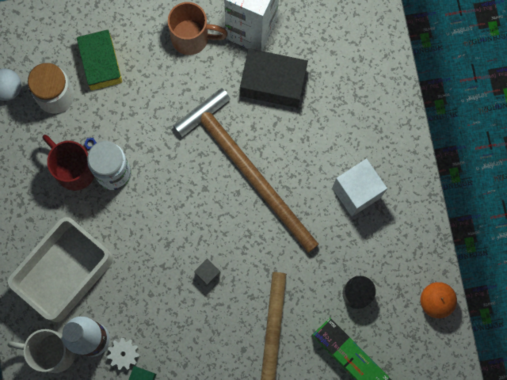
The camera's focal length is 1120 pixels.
[INFO] lens-to-box at pixel (272,77) distance: 1.96 m.
[INFO] estimated 3D distance, the hammer at pixel (243,163) to the box at pixel (272,77): 0.16 m.
[INFO] the spot at (182,126) depth: 1.98 m.
[INFO] Euclidean distance the spot at (112,366) to the sponge at pixel (99,59): 0.54 m.
[INFO] the spot at (182,126) / the spot at (4,346) distance: 0.49 m.
[INFO] the hammer at pixel (243,163) depth: 1.97 m.
[INFO] distance from the spot at (38,125) to the spot at (59,123): 0.04 m.
[INFO] camera range to the spot at (346,321): 1.95 m.
